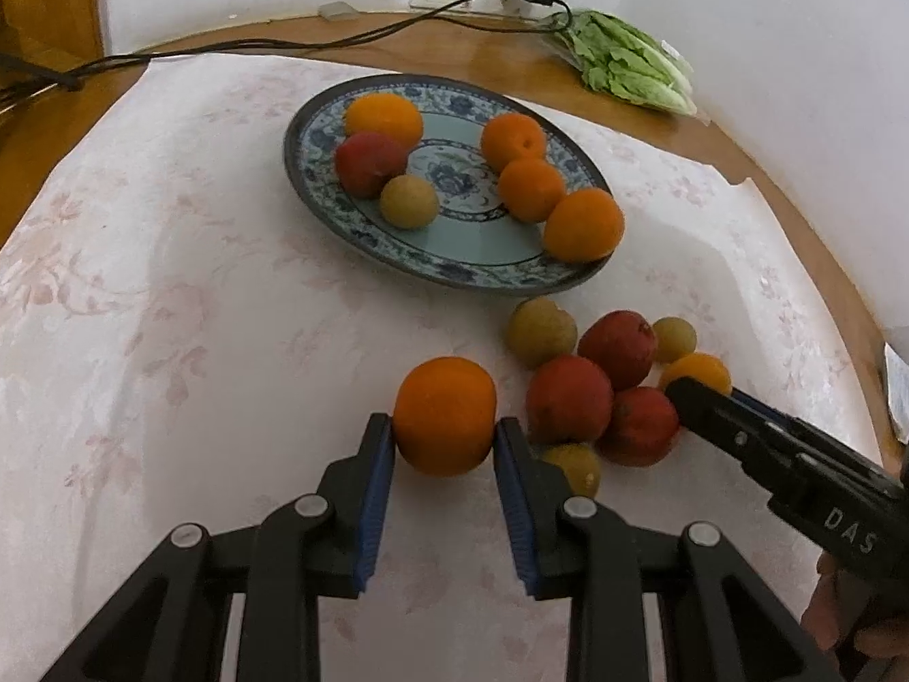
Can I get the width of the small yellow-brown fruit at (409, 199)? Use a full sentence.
The small yellow-brown fruit at (409, 199) is approximately 0.024 m in width.
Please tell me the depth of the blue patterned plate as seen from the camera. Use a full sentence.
The blue patterned plate lies at roughly 0.185 m from the camera.
